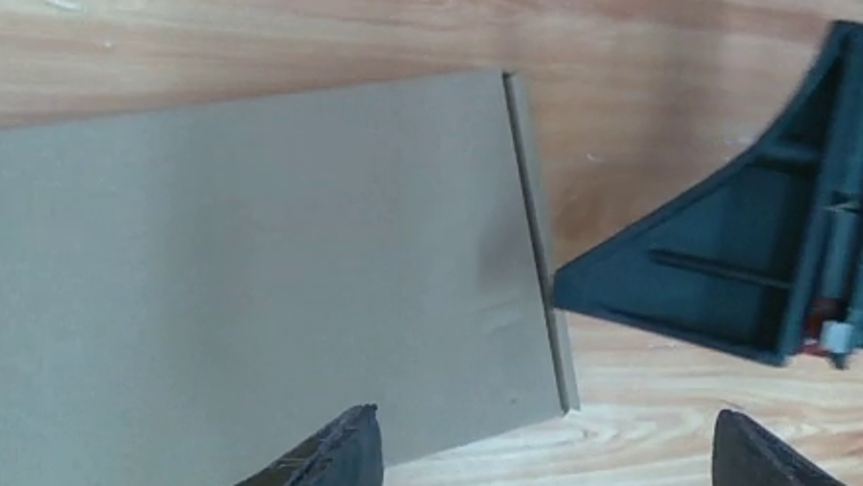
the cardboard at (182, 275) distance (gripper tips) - 7.8 inches
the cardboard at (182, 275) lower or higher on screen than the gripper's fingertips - higher
